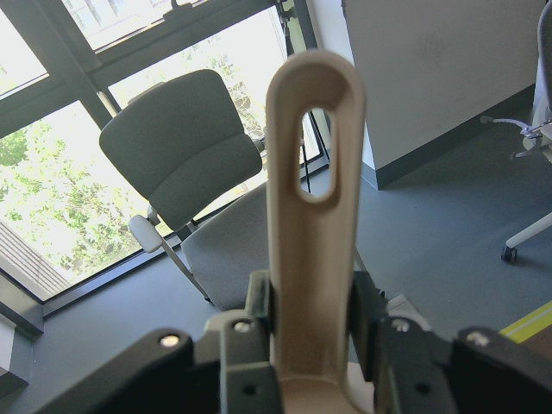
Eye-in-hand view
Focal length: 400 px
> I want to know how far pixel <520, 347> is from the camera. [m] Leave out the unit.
0.10
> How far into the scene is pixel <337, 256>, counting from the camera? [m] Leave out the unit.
0.14
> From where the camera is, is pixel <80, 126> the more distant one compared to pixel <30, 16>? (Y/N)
Y
